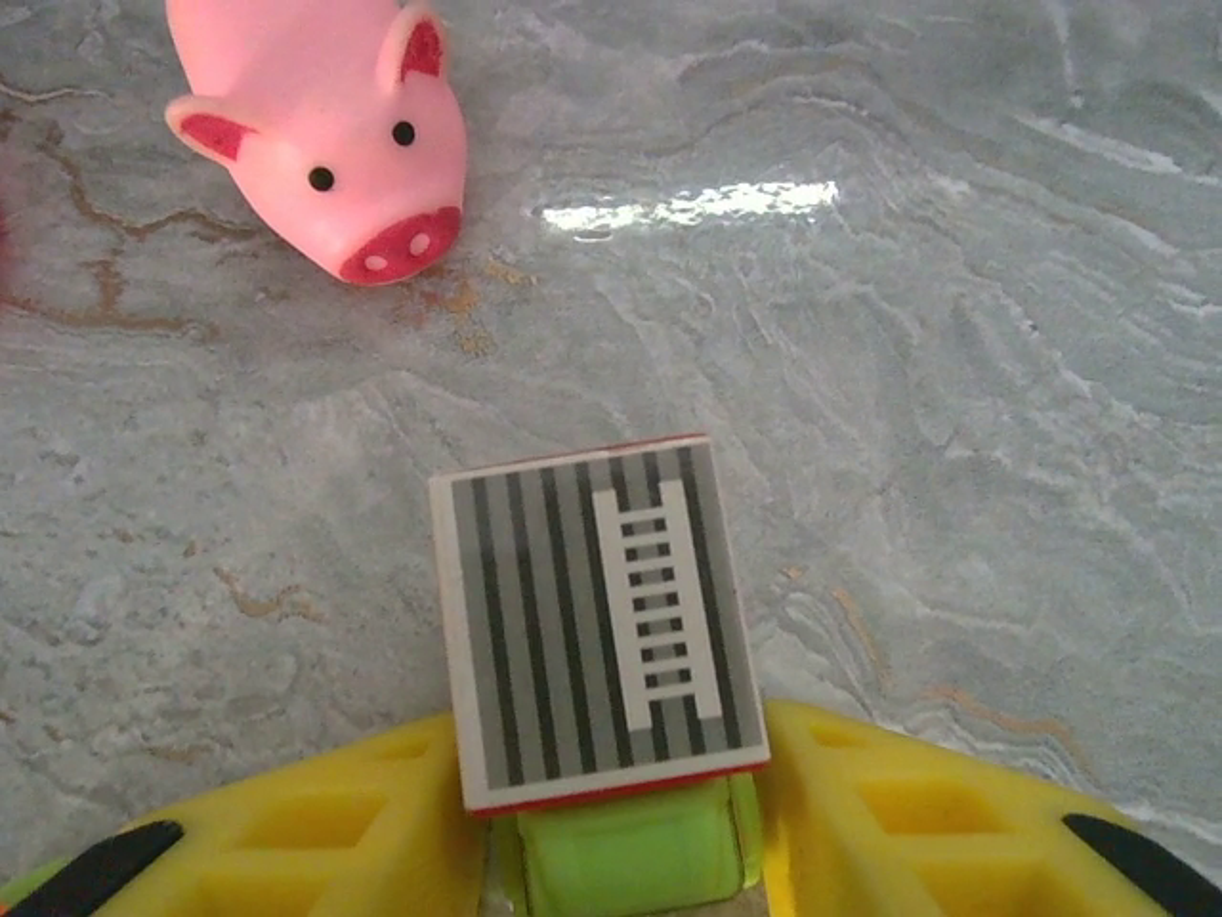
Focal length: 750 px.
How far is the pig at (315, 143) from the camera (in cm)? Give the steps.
Actual size ≈ 3.3 cm
Endpoints: (184, 143), (466, 143)
Size in the image = 466 − 184 = 282 px
Depth = focal length × actual size / size in the image = 750 × 3.3 / 282 = 8.8 cm
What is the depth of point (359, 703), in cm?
9.7
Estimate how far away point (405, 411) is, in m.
0.105
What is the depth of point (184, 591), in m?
0.100
